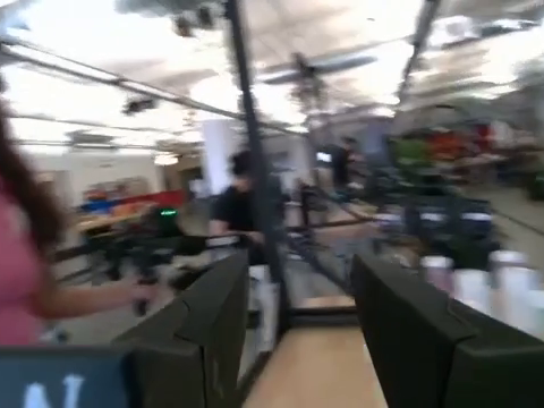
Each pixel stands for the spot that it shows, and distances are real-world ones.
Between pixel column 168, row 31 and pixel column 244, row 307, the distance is 3.55 metres.
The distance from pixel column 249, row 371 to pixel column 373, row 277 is 0.63 metres.
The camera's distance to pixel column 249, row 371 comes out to 0.65 metres.
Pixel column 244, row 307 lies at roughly 0.09 metres from the camera.
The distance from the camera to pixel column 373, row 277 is 0.09 metres.
